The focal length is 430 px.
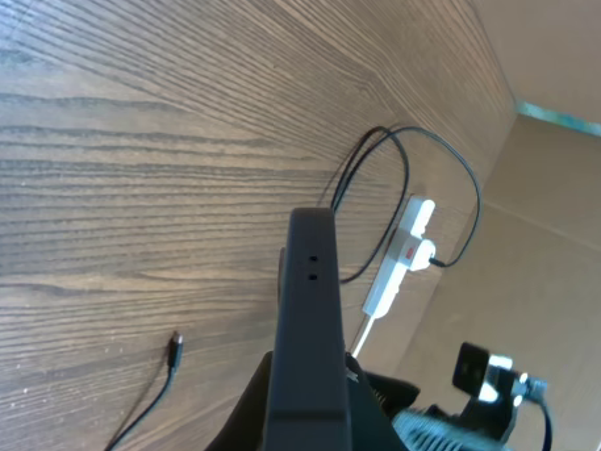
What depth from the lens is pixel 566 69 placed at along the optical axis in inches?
24.46

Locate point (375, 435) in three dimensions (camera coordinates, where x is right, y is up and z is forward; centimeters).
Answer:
(1.1, -3.0, 6.0)

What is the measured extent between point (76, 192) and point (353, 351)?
1.889 feet

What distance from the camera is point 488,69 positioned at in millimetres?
675

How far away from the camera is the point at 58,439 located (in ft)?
1.043

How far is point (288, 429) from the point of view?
6.4 centimetres

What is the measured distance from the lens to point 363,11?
375 mm

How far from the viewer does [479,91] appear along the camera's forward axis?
2.230 ft

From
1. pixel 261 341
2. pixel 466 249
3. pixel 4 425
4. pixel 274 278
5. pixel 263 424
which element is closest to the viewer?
pixel 263 424

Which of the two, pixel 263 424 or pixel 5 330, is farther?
pixel 5 330

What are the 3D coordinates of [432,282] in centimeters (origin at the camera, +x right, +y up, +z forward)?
(29.9, -12.8, 95.9)

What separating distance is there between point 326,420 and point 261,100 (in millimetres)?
291

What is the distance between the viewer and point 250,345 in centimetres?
47.0

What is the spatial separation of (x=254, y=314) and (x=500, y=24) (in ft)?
1.646

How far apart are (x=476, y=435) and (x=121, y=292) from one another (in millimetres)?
266

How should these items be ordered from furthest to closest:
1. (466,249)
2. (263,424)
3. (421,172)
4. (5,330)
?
(466,249), (421,172), (5,330), (263,424)

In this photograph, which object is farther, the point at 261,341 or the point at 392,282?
the point at 392,282

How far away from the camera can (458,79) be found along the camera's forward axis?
23.41 inches

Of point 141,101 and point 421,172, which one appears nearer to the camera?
point 141,101

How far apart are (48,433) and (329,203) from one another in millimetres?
317

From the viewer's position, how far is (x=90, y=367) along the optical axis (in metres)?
0.312

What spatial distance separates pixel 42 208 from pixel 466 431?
0.304m

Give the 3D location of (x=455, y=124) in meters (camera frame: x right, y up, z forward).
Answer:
(0.245, 0.160, 0.663)
